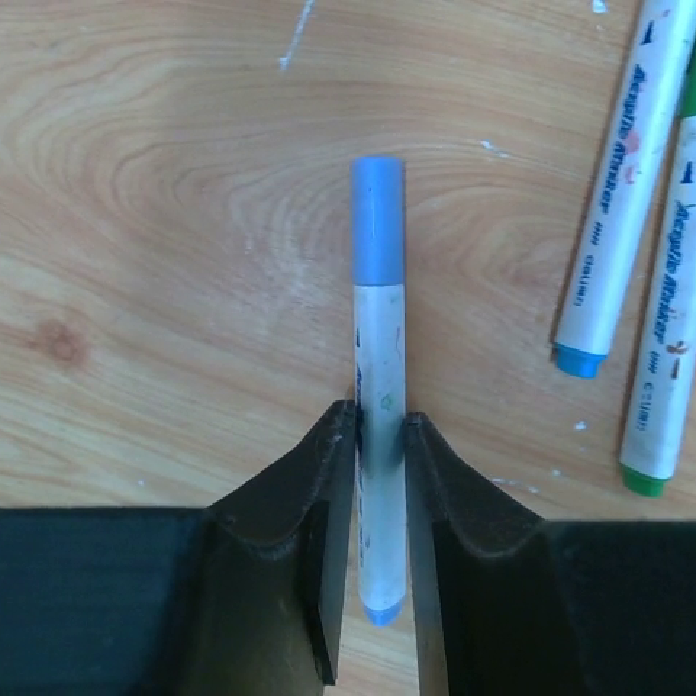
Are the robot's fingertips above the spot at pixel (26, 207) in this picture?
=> no
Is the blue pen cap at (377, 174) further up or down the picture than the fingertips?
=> up
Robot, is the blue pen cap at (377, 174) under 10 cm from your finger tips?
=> yes
